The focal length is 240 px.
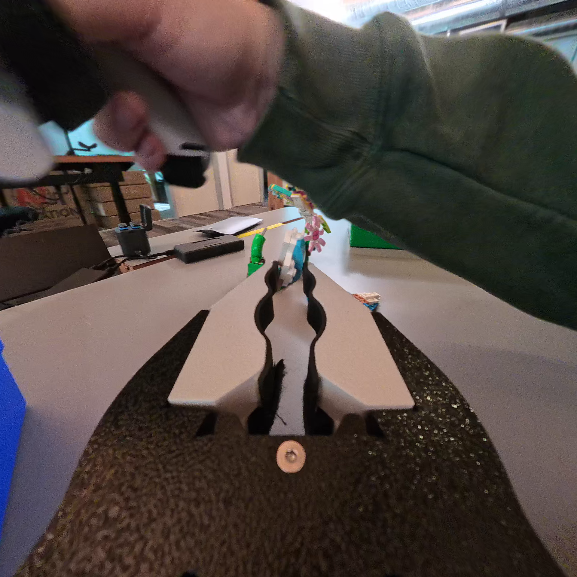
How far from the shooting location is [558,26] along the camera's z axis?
3729 mm

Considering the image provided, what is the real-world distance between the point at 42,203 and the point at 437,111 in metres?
4.105

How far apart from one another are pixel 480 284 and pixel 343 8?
571.4 cm

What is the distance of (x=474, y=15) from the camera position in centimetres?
357.5

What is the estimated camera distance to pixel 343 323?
3.51 inches

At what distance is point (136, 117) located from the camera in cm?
11.0

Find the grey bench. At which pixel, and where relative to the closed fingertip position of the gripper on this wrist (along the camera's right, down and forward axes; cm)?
(437, 312), offset (18.4, 4.5, 14.8)

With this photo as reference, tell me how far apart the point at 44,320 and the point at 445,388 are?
0.400 meters

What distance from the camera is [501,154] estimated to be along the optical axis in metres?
0.125

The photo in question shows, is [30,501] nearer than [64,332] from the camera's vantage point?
Yes

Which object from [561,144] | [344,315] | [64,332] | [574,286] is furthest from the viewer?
[64,332]

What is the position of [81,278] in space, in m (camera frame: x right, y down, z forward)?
(-0.348, -0.017, 0.407)

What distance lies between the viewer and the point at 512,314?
295 millimetres

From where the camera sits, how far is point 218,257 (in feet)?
1.542

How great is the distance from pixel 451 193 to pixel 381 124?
0.175 feet

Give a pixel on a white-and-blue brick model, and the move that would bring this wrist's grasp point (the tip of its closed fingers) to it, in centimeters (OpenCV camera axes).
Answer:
[291, 257], offset (0.2, -0.2, -1.8)

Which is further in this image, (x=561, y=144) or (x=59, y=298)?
(x=59, y=298)

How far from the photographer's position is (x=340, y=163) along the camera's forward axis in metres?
0.140

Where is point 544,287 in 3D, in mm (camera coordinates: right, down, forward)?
(154, -1, 146)
